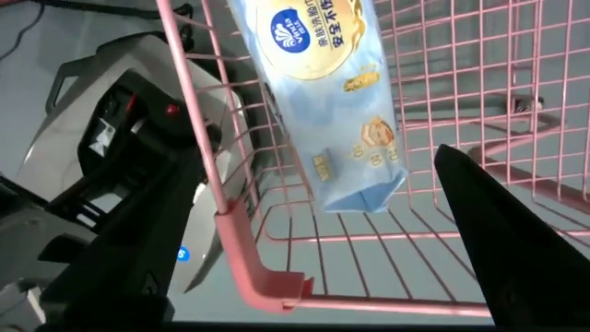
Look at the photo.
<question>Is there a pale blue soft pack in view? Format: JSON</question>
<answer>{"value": true}</answer>
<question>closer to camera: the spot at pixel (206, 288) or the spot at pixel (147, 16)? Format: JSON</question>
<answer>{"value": "spot at pixel (147, 16)"}</answer>
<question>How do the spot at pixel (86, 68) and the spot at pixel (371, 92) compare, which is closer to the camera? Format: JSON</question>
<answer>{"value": "spot at pixel (371, 92)"}</answer>
